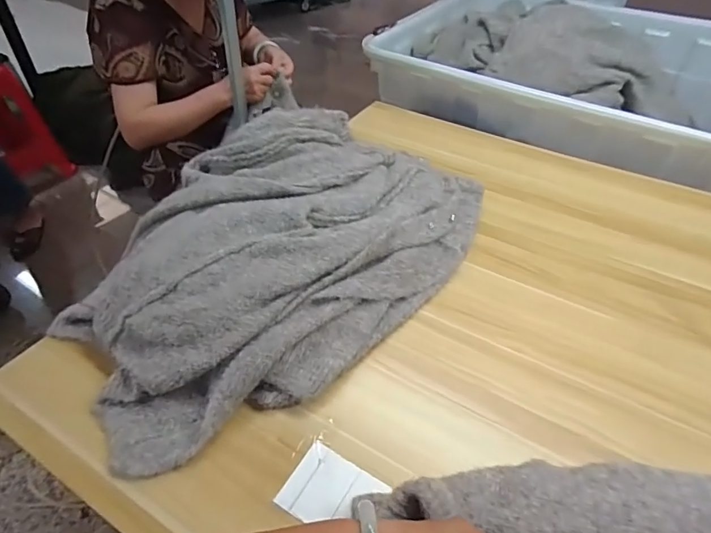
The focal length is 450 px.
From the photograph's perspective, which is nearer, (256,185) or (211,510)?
(211,510)

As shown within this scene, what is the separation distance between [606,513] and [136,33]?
1026 mm

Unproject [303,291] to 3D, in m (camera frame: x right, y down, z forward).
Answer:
(-0.065, 0.030, 0.559)

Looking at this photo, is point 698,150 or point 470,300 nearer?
point 470,300

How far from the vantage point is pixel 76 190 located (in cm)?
207.5

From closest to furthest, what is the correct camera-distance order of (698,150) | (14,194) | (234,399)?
1. (234,399)
2. (698,150)
3. (14,194)

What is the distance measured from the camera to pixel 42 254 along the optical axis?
178.4 cm

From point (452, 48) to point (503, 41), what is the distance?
15.0 cm

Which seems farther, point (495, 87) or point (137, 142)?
point (495, 87)

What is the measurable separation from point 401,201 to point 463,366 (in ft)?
0.914

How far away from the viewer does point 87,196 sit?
6.823 ft

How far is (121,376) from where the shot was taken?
533 mm

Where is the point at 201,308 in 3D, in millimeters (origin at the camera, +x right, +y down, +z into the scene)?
(-183, 50, 538)

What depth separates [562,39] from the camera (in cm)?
107.6

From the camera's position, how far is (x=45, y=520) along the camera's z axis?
3.497 ft

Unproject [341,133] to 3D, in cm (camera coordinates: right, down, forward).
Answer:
(-2.4, -23.3, 79.4)

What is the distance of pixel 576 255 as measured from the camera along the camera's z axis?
0.757 metres

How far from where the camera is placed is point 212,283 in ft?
1.829

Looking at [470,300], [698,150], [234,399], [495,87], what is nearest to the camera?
[234,399]

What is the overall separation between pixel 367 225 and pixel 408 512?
365 millimetres

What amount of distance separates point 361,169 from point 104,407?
0.482 meters

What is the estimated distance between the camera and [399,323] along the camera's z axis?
624 millimetres

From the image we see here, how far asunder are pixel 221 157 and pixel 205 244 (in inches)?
8.02
